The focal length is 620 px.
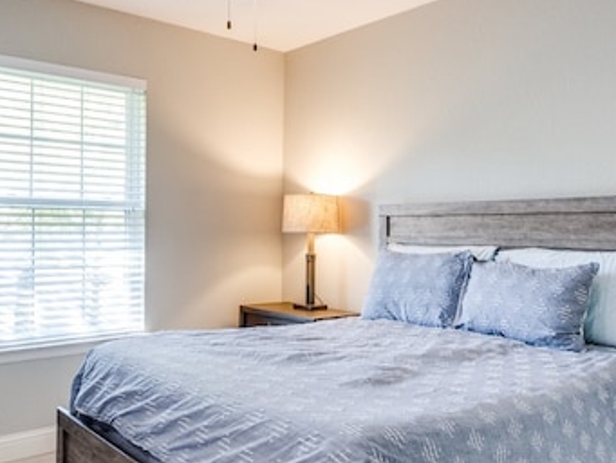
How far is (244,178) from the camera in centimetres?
414

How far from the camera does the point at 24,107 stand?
3.10 metres

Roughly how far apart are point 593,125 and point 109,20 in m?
2.53

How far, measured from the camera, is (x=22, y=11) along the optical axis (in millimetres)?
3085

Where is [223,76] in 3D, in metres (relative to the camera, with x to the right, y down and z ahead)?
(-0.56, -1.00, 4.02)

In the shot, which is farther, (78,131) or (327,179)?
(327,179)

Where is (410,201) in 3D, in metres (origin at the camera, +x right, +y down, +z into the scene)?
(0.57, -0.17, 3.64)

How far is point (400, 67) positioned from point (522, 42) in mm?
722

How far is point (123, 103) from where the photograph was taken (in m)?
3.51

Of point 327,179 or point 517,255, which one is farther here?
point 327,179

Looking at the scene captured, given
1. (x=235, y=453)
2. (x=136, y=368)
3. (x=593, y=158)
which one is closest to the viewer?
(x=235, y=453)

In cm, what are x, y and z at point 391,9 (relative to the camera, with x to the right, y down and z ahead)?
(45, -125, 366)

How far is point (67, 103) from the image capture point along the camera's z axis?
326 centimetres

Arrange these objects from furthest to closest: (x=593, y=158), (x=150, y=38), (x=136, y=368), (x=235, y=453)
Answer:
(x=150, y=38) > (x=593, y=158) > (x=136, y=368) > (x=235, y=453)

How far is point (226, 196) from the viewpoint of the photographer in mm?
4023

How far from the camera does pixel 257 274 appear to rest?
423 cm

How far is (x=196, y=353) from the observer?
213 cm

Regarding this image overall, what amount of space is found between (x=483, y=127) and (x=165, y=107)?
179cm

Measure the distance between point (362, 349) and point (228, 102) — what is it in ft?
7.33

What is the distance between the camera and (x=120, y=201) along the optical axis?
3.48 m

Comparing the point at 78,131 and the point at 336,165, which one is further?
the point at 336,165

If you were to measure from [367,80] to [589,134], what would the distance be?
4.47ft

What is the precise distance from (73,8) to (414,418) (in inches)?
113
